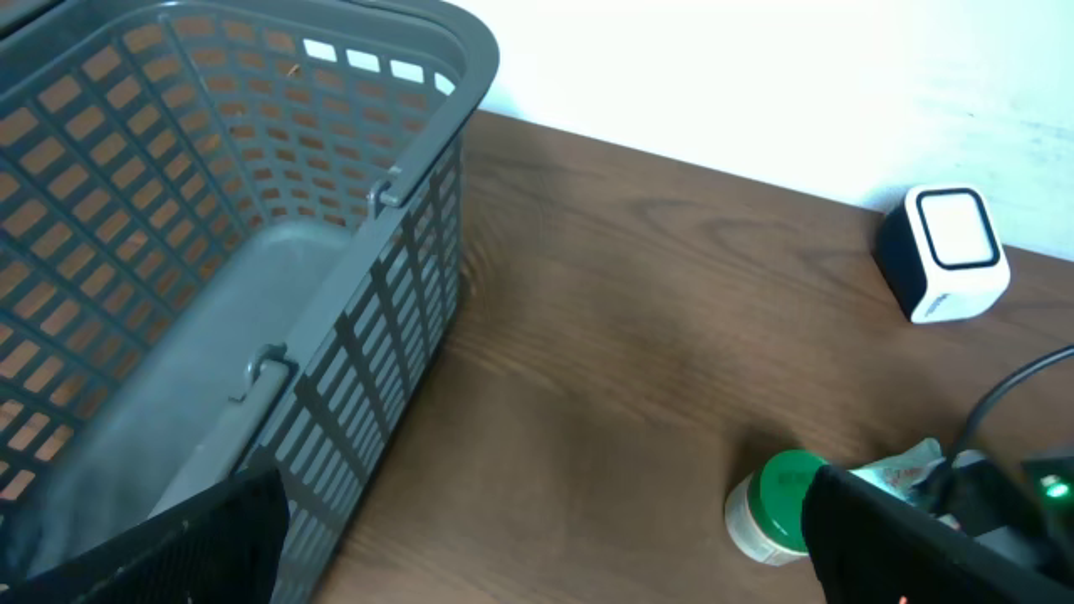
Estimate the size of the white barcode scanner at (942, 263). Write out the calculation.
Actual size ≈ 13.8 cm
Edge pixels: (916, 189), (961, 317)
Size in pixels = √((961 - 916)² + (317 - 189)²) = 136 px
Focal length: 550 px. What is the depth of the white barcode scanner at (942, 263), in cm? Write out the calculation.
Depth = focal length · actual size / size in pixels = 550 · 13.8 / 136 = 55.8 cm
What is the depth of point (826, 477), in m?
0.090
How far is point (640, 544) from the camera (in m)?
0.435
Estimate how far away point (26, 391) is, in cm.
38.3
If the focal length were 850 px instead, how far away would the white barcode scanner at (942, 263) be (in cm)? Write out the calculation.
Depth = focal length · actual size / size in pixels = 850 · 13.8 / 136 = 86.2 cm
